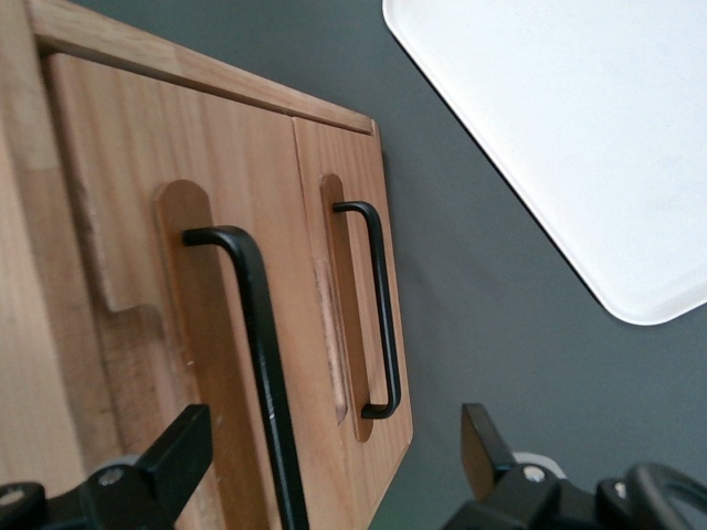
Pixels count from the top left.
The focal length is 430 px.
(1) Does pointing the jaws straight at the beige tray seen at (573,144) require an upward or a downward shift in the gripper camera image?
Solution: Up.
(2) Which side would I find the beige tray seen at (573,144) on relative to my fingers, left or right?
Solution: Right.
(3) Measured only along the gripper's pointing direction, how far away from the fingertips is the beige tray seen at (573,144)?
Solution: 219 mm.
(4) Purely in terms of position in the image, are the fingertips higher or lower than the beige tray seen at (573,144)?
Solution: Lower.
